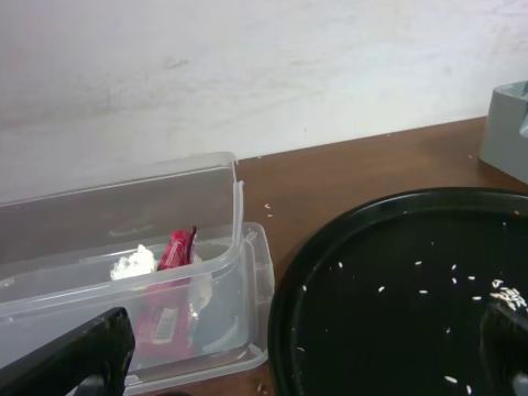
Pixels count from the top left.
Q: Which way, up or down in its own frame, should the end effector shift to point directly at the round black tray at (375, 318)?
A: down
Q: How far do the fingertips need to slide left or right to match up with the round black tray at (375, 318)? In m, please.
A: right 0.056 m
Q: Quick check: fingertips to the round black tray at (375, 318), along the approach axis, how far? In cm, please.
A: ~15.4 cm
